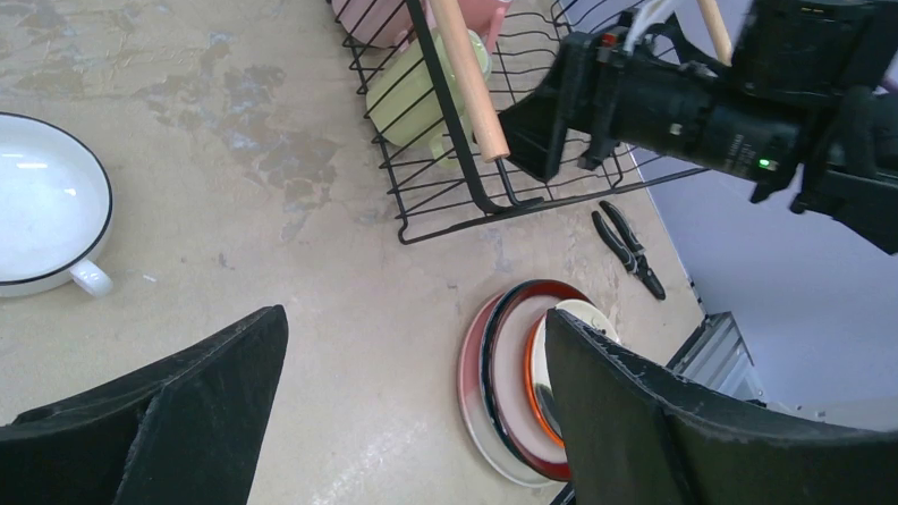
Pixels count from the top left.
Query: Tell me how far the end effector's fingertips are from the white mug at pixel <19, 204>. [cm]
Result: Approx. 32.0 cm
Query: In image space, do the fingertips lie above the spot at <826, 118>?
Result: No
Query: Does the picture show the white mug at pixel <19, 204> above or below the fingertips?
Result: Above
